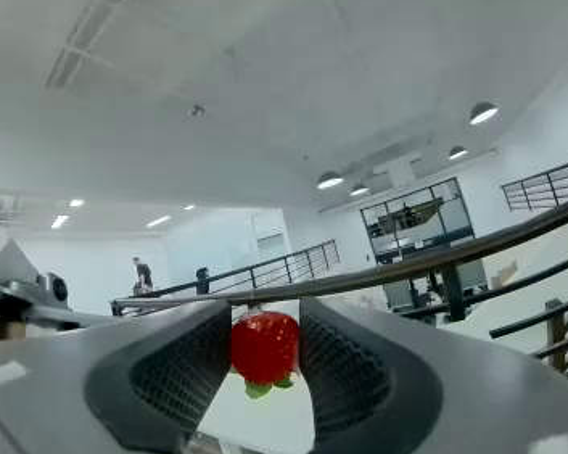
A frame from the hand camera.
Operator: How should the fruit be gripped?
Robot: Gently, to avoid crushing it.
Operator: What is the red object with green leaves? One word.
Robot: Strawberry
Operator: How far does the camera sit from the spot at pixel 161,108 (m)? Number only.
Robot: 3.11
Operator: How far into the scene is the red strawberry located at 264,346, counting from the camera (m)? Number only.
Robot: 0.11
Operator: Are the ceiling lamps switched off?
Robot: No, they're lit.
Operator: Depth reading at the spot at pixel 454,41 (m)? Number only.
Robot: 2.94
